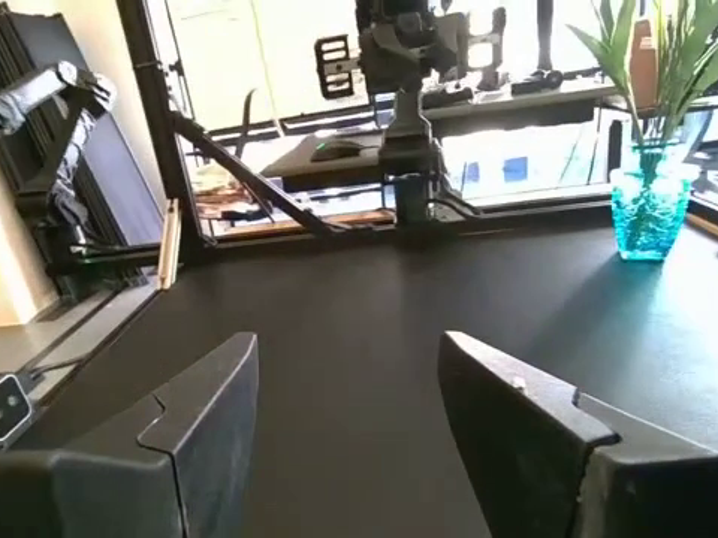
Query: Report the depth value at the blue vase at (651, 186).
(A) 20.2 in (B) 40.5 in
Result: A
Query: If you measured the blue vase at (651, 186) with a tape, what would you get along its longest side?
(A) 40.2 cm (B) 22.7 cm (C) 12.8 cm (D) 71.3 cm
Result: C
